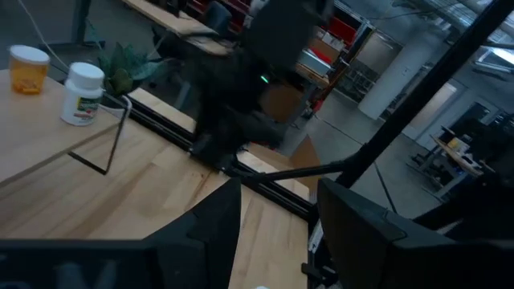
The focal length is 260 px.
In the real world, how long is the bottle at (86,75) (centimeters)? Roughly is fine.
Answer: 10
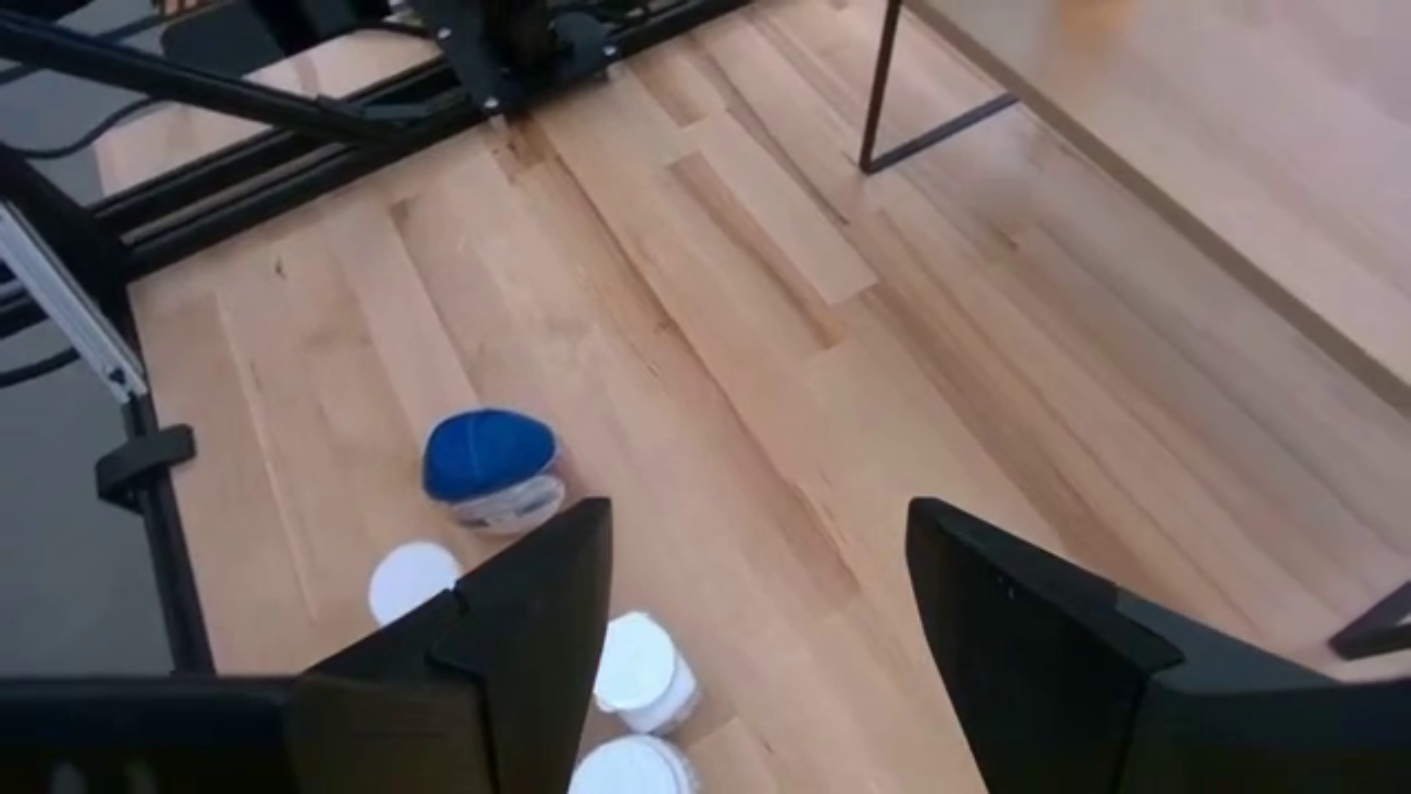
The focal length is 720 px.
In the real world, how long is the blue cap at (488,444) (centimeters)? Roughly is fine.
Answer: 6
